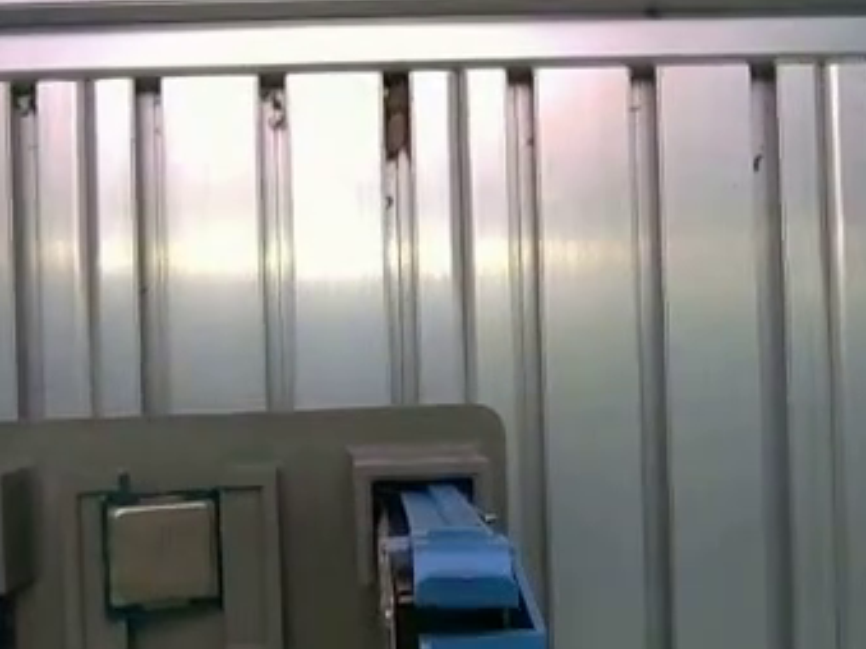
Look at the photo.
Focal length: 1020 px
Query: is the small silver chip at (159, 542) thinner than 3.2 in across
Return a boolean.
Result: True
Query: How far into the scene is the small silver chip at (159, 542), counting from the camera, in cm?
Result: Its depth is about 30.7 cm.
